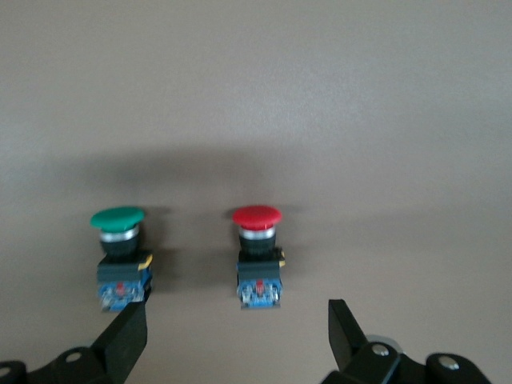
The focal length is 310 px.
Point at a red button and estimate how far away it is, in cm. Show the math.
Pixel: (253, 218)
Opposite edges: (233, 218), (281, 218)
Apparent size = 281 − 233 = 48 px
Real size ≈ 3.8 cm
Depth = focal length × real size ÷ apparent size = 310 × 3.8 ÷ 48 = 24.5 cm
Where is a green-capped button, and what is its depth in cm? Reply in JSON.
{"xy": [120, 219], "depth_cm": 23.6}
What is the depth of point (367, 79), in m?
0.246
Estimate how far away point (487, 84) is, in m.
0.251
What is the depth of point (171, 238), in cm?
26.4
